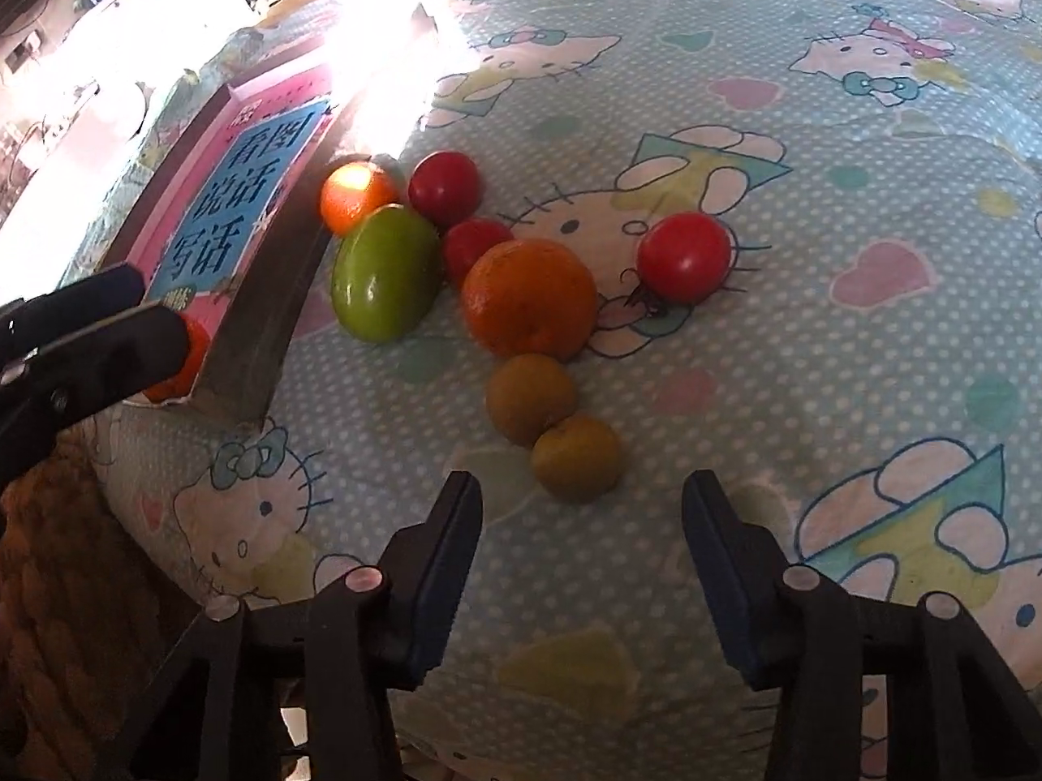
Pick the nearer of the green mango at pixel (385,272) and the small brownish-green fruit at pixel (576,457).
the small brownish-green fruit
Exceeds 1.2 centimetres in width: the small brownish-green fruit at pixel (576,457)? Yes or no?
yes
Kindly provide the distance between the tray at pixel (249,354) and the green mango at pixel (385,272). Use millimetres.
73 millimetres
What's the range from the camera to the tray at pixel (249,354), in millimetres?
169 millimetres
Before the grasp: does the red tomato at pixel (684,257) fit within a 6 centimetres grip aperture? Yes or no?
yes
